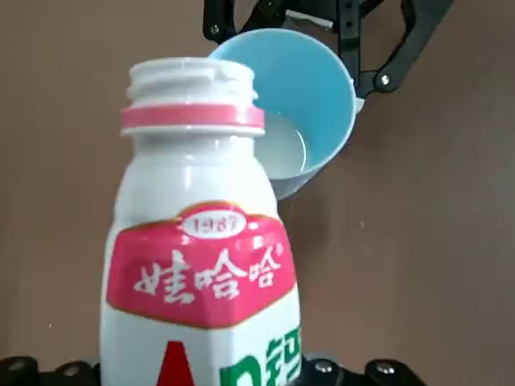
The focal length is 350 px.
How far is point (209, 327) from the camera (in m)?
0.07
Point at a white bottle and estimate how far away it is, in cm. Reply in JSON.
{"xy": [196, 266], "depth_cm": 7.3}
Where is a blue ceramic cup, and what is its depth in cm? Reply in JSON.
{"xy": [302, 93], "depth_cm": 19.9}
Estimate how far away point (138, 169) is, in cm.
8.3
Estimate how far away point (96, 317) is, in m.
0.22
